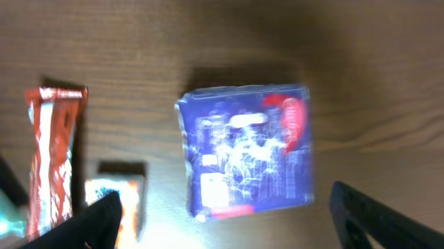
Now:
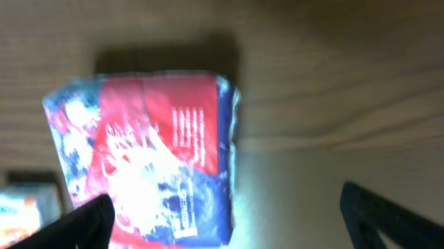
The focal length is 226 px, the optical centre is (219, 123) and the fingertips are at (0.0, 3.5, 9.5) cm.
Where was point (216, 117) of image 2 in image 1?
[303, 115]
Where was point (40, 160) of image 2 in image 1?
[132, 153]
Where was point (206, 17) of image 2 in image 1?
[268, 52]
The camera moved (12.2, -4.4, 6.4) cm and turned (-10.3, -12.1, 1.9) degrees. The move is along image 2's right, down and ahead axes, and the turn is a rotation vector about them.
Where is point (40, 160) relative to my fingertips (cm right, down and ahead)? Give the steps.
In image 1: (132, 153)
Lens distortion: small
With the camera's turn undone = (132, 153) rotated by (10.3, 12.1, -1.9) degrees = (184, 113)
Shift in x = 184 - 40 = 144 px
Pixels from centre = 184 - 219 = -35 px
Depth = (focal length * move right - pixels from centre * move ahead) / shift = (226 * 12.2 - (-35) * 6.4) / 144 = (2757.2 - (-224)) / 144 = 2981.2 / 144 = 20.7 cm
Right of the camera ~ -16.7 cm
Down from the camera ~ 3.5 cm
Offset = (right, down, depth) - fingertips = (-16.7, 3.5, 20.7) - (0.0, 3.5, 9.5) = (-16.7, 0.0, 11.2) cm
Would closing now pinch that exact spot? no
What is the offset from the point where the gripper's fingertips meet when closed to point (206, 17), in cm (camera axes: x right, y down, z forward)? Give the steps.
In image 1: (268, 52)
Lens distortion: small
With the camera's turn undone = (268, 52) rotated by (10.3, 12.1, -1.9) degrees = (324, -6)
Shift in x = 324 - 206 = 118 px
Pixels from centre = 324 - 219 = 105 px
Depth = (focal length * move right - pixels from centre * move ahead) / shift = (226 * 12.2 - 105 * 6.4) / 118 = (2757.2 - 672) / 118 = 2085.2 / 118 = 17.7 cm
Right of the camera = (x - centre x) * depth / focal length = (206 - 219) * 17.7 / 226 = -1.0 cm
Down from the camera = (y - centre y) * depth / focal length = (17 - 123) * 17.7 / 226 = -8.3 cm
Offset = (right, down, depth) - fingertips = (-1.0, -8.3, 17.7) - (0.0, 3.5, 9.5) = (-1.0, -11.8, 8.2) cm
Would closing now pinch that exact spot? no
